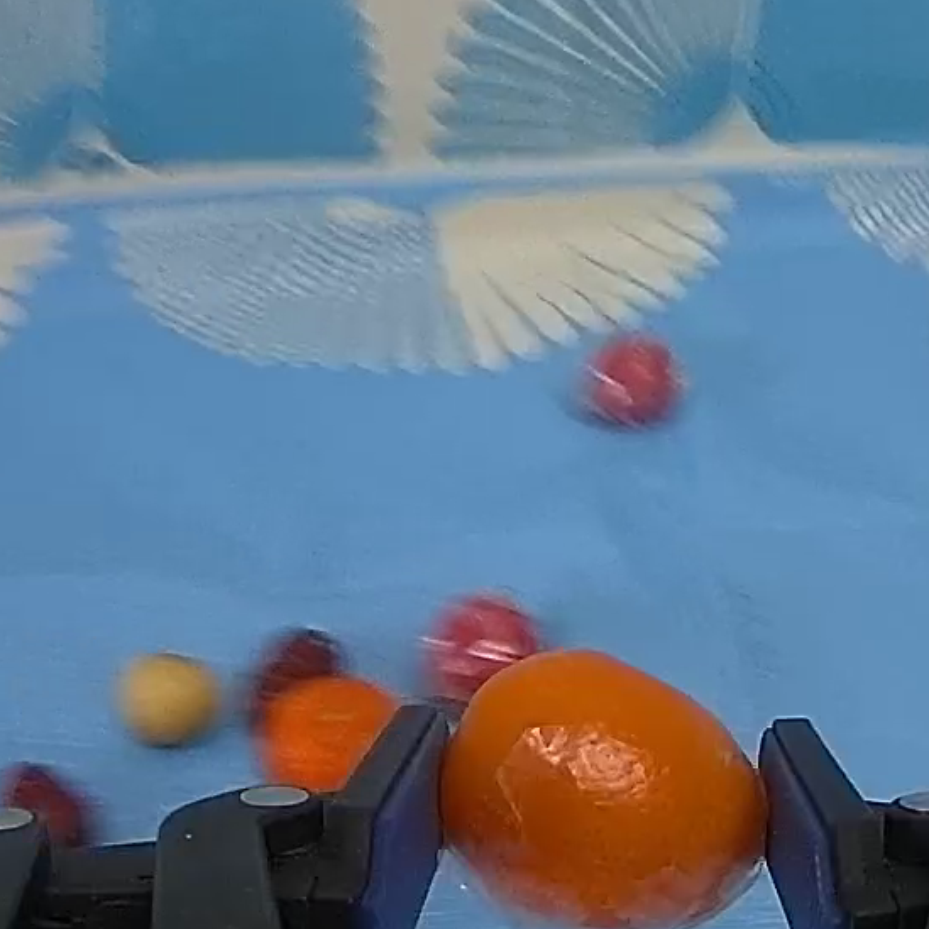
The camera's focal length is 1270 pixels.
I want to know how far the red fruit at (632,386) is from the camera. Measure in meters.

Looks like 0.43 m.

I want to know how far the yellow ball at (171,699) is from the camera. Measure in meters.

Looks like 0.32 m.

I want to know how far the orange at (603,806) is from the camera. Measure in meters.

Looks like 0.12 m.

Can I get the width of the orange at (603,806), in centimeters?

Around 3 cm across.

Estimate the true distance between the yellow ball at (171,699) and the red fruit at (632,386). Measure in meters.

My estimate is 0.19 m.

